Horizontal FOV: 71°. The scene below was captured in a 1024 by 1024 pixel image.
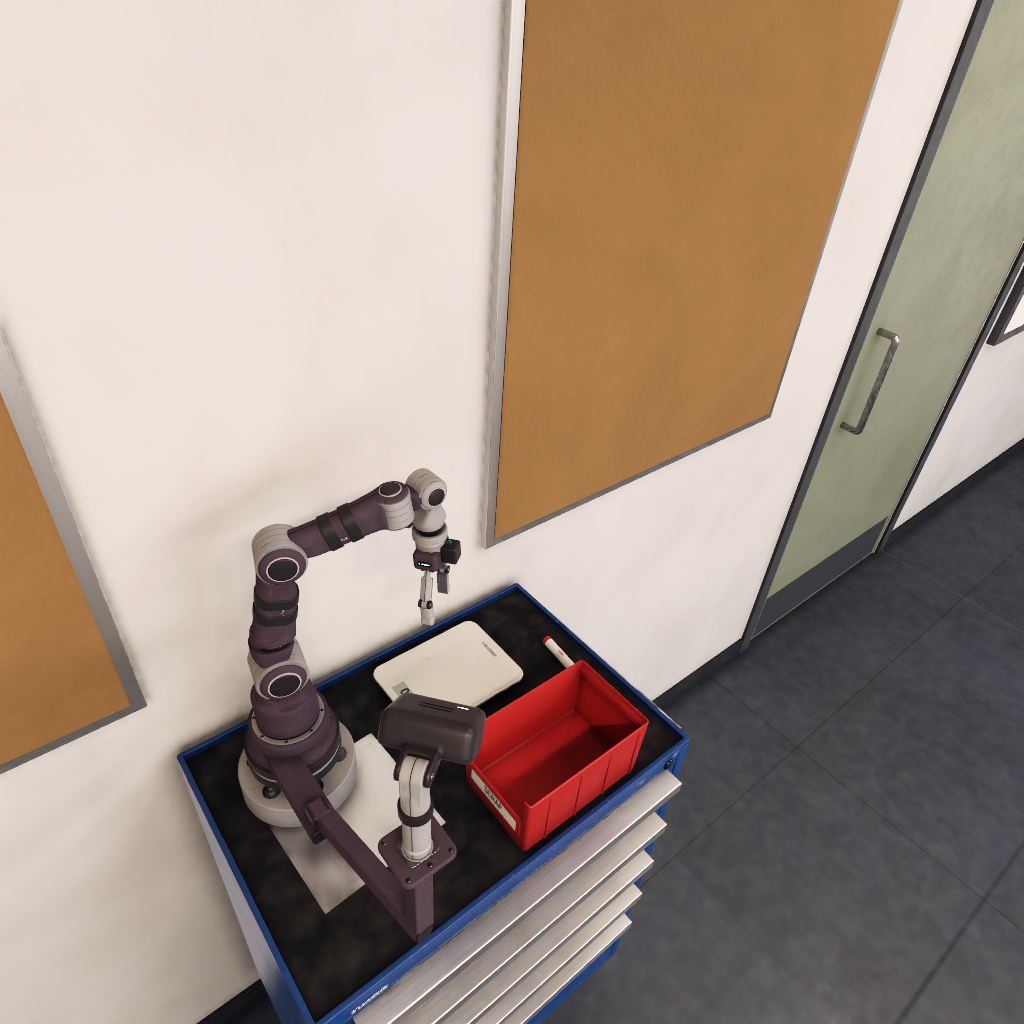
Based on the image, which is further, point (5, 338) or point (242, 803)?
point (242, 803)

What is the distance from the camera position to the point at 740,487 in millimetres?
1947

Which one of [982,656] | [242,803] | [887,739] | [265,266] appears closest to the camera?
[265,266]

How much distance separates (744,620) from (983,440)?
5.863ft

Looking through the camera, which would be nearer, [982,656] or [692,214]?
[692,214]

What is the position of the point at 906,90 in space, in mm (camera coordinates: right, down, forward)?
(805, -860, 1472)

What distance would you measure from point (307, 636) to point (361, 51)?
82.7 cm

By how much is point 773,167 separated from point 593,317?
18.04 inches

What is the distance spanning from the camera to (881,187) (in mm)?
1607

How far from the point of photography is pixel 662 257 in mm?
1231

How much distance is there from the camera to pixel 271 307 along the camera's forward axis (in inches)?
33.69

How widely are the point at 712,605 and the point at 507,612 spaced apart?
3.507 ft

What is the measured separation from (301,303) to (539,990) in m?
1.304

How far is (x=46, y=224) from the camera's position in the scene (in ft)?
2.217

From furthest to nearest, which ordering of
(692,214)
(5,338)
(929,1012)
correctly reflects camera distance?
1. (929,1012)
2. (692,214)
3. (5,338)

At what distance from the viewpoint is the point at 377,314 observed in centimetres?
95.3

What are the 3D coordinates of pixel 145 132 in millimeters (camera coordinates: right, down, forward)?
(-350, -362, 688)

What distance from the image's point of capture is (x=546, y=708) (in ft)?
3.832

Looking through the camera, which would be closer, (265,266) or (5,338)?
(5,338)

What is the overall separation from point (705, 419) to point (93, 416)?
121.1 centimetres

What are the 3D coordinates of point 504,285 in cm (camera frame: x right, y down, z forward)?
(-1.1, -32.8, 104.5)

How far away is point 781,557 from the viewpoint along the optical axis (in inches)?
94.75

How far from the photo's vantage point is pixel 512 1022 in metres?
1.330
